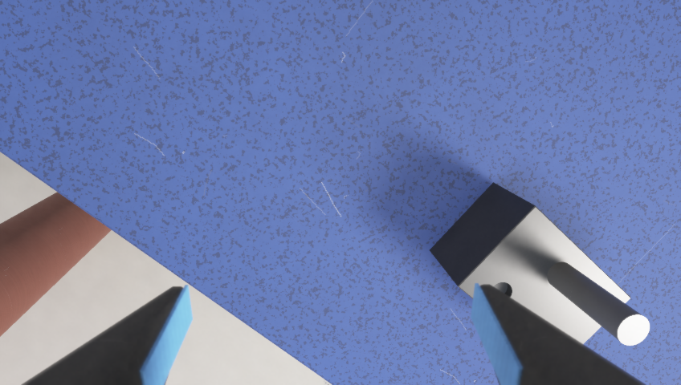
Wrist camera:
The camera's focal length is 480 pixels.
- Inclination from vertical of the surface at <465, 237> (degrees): 0
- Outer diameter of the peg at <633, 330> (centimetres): 1.6
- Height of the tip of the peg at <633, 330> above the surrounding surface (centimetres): 6.3
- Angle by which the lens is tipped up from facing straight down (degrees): 16
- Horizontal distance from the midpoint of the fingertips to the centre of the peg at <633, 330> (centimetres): 16.8
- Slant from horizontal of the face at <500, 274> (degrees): 0
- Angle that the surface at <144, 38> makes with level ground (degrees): 0
